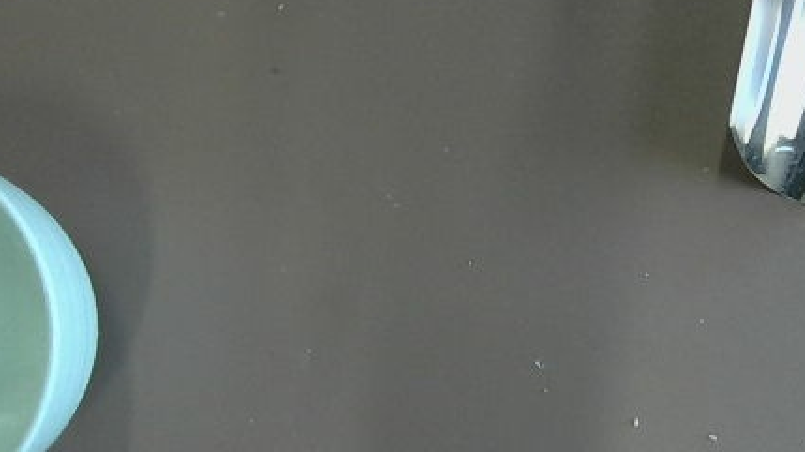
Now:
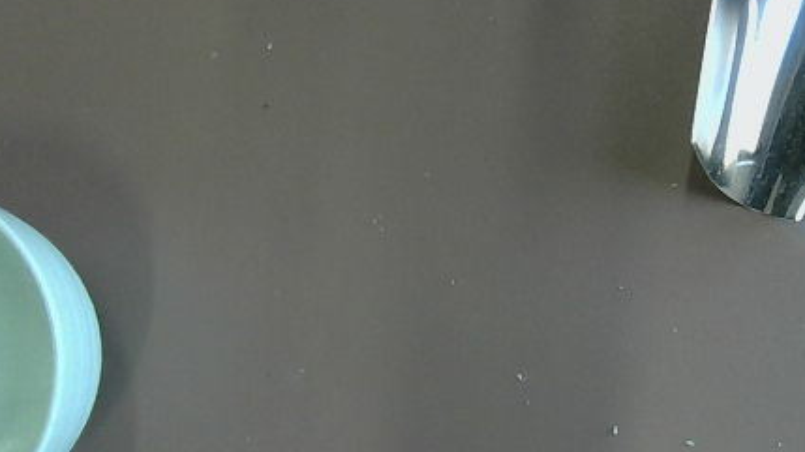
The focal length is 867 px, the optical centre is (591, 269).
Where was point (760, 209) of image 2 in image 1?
[797, 197]
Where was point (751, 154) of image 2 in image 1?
[790, 140]
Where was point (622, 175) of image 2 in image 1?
[651, 157]
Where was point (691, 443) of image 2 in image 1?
[714, 437]
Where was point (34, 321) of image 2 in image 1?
[27, 290]
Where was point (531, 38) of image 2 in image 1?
[560, 8]
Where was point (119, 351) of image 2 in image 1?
[116, 324]
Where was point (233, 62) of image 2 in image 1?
[242, 23]
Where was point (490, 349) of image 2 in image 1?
[508, 334]
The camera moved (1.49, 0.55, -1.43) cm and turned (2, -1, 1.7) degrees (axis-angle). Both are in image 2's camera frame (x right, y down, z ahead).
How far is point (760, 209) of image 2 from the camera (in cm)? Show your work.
Same point in image 1: (797, 197)
Lens distortion: small
Corrected for the turn = (797, 197) rotated by (-2, 1, -1.7) degrees = (811, 221)
Disparity in x = 811 - 760 = 51 px
Pixels from centre = 811 - 591 = 220 px
Depth = (focal length * move right - pixels from centre * move ahead) / disparity = (867 * 1.49 - 220 * (-1.43)) / 51 = (1291.83 - (-314.6)) / 51 = 1606.43 / 51 = 31.5 cm
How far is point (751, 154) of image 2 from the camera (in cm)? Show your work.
Same point in image 1: (790, 140)
Lens distortion: small
Corrected for the turn = (790, 140) rotated by (-2, 1, -1.7) degrees = (802, 164)
Disparity in x = 802 - 751 = 51 px
Pixels from centre = 802 - 591 = 211 px
Depth = (focal length * move right - pixels from centre * move ahead) / disparity = (867 * 1.49 - 211 * (-1.43)) / 51 = (1291.83 - (-301.73)) / 51 = 1593.56 / 51 = 31.2 cm
